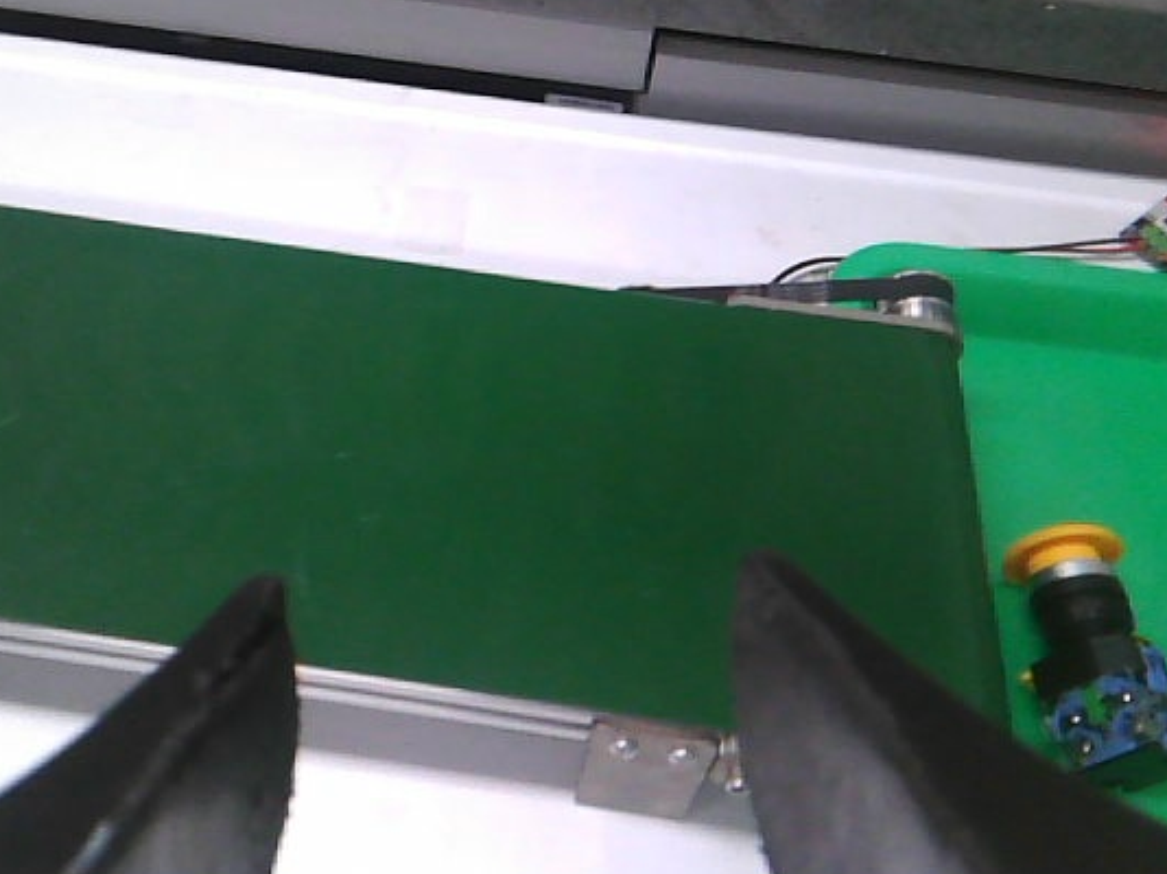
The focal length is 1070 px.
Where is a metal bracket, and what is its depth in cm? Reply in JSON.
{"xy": [647, 770], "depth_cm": 29.7}
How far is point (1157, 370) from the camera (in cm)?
43.1
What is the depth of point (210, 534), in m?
0.306
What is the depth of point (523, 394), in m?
0.339
